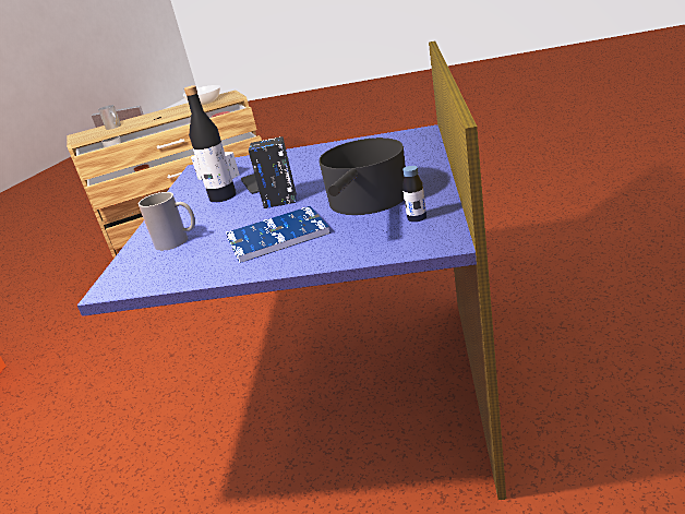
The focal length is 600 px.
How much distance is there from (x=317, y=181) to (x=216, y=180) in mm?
268

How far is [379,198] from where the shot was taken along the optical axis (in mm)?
1358

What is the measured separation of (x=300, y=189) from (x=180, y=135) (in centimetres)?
129.8

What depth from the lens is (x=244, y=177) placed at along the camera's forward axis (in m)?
1.731

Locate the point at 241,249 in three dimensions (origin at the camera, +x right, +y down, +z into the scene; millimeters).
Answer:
(-217, -16, 1295)

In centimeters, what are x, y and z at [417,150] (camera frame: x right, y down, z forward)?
(21.0, -30.1, 169.1)

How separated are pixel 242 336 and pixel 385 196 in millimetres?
1109

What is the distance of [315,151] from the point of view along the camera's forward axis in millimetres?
1850

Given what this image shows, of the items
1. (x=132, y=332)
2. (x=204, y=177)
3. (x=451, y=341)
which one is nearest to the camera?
(x=204, y=177)

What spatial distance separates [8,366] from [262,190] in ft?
5.115

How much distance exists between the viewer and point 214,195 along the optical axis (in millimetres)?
1609

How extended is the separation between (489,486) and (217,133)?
1122mm

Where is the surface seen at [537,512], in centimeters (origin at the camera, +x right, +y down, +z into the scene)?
(45.3, 59.4, 140.1)

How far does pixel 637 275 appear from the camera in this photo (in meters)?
2.145

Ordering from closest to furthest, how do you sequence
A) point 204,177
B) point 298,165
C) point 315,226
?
1. point 315,226
2. point 204,177
3. point 298,165

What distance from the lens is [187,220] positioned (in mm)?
1541

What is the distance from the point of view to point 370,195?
1.351 meters

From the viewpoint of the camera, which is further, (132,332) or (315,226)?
(132,332)

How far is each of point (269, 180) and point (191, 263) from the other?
0.302 metres

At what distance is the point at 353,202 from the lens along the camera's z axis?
1365 mm

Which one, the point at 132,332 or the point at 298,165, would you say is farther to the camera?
the point at 132,332

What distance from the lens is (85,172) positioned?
258.4cm

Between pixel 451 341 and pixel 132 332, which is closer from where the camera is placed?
pixel 451 341
